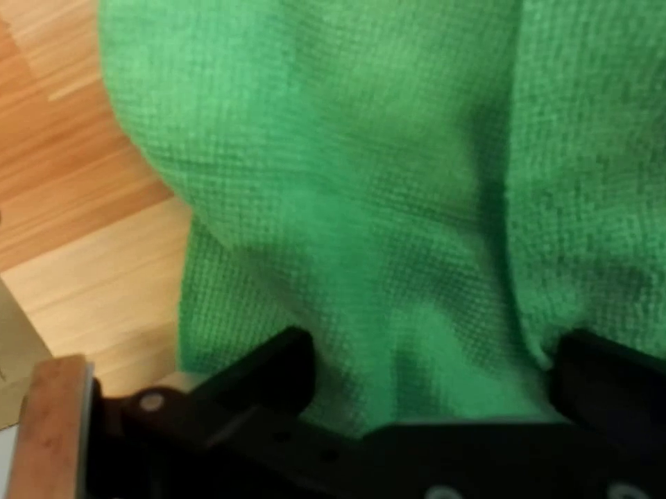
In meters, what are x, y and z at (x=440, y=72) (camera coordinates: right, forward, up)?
(0.023, 0.108, 0.038)

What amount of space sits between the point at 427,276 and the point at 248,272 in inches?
1.69

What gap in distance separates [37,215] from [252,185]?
58mm

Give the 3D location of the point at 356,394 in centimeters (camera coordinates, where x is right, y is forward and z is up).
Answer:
(0.6, 12.2, -3.5)

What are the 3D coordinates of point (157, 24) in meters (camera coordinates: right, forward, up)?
(-0.036, 0.104, 0.046)

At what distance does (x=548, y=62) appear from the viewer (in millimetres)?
103

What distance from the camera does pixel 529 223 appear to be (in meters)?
0.113

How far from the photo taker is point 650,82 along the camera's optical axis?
4.06 inches

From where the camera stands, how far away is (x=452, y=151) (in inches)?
4.48

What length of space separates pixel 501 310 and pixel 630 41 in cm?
6.2

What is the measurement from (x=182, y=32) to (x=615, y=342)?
12.1 centimetres

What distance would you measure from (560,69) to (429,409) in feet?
0.238

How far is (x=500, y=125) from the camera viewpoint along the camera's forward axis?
0.110m

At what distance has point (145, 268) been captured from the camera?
13.0 centimetres

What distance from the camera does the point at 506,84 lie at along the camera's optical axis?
10.7 cm

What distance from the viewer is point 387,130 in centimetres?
11.3

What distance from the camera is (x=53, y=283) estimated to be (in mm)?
131
